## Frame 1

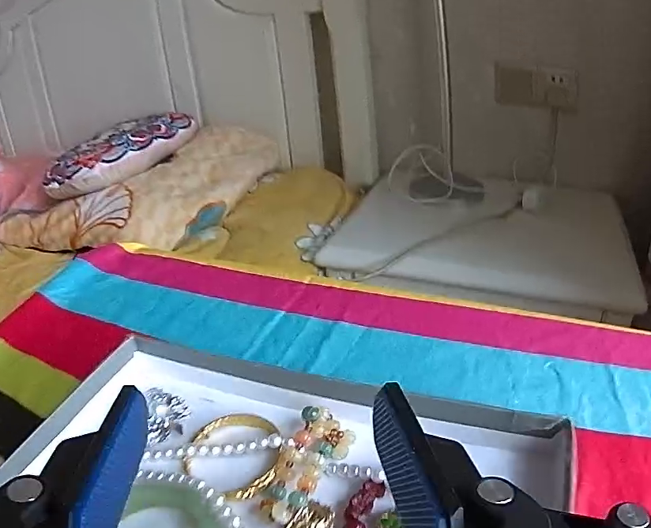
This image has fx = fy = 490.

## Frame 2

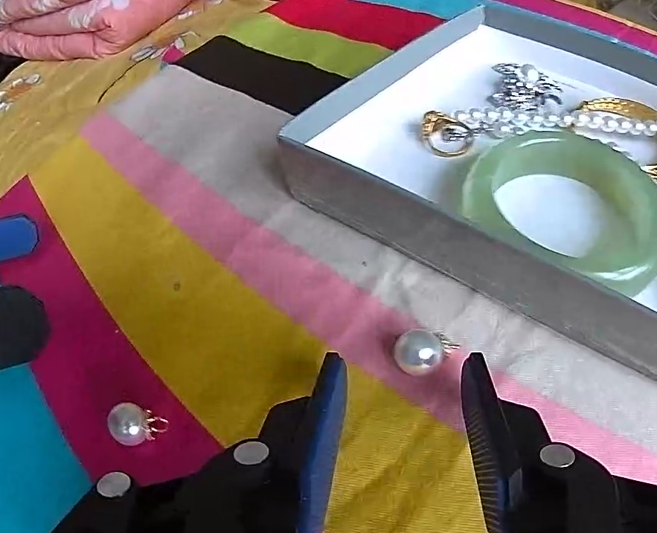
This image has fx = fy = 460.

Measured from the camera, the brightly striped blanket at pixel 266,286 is 0.161 m away.
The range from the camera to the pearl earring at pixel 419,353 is 0.125 m.
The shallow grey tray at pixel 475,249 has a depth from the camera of 0.128 m.
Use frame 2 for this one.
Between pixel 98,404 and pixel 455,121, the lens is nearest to pixel 98,404.
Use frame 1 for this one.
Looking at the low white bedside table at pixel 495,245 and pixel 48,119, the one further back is pixel 48,119.
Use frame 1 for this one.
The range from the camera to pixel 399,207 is 0.881 m.
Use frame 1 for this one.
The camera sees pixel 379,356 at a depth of 0.332 m.
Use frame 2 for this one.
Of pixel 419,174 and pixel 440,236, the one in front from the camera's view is pixel 440,236.
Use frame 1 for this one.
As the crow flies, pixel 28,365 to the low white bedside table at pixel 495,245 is 0.654 m.
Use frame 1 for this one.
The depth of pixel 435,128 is 0.983 m.
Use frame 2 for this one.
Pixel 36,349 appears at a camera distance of 0.092 m.
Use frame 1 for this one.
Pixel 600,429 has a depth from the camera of 0.253 m.
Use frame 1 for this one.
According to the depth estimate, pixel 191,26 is 1.030 m from the camera.
